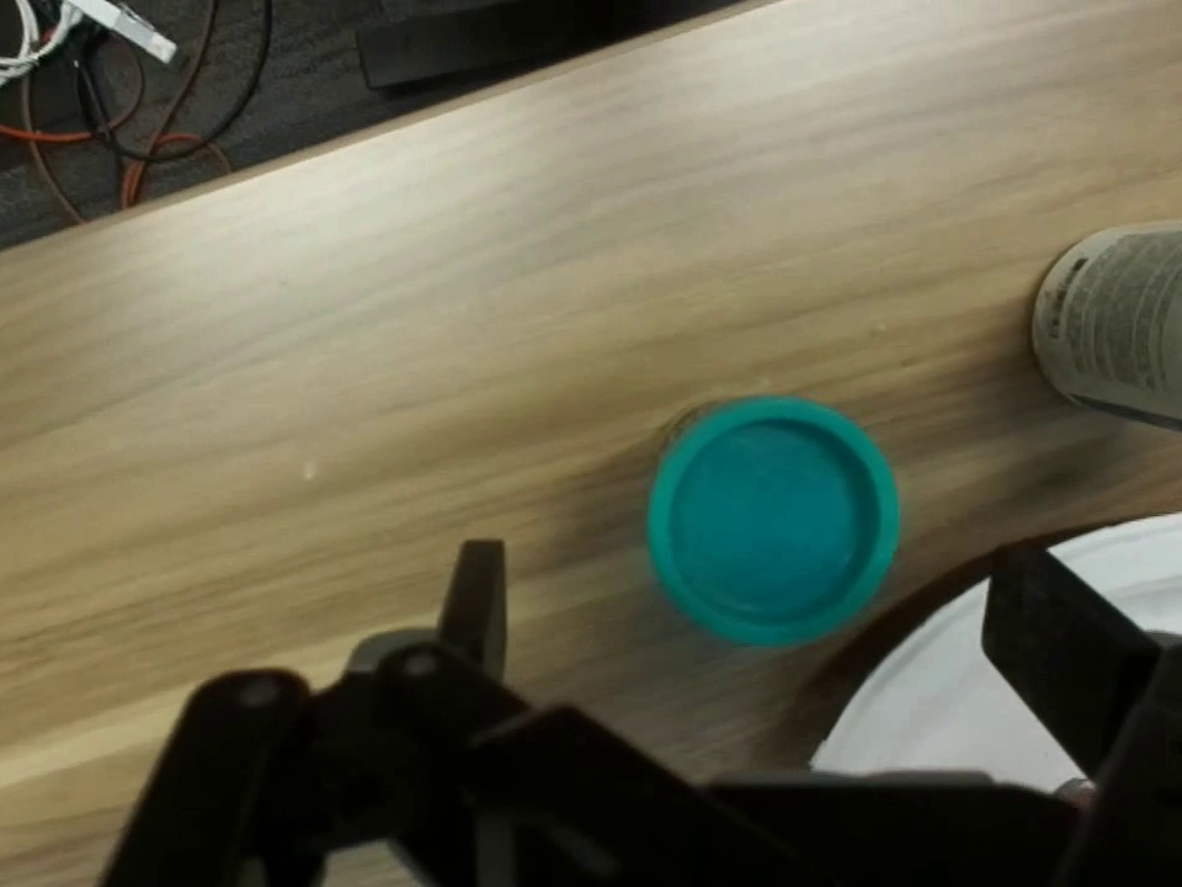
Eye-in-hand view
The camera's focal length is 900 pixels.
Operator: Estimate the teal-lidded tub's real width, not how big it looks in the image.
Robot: The width across the teal-lidded tub works out to 2.0 inches.
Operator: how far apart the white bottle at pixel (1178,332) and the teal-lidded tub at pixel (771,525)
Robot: Measured point to point, the white bottle and the teal-lidded tub are 3.4 inches apart.
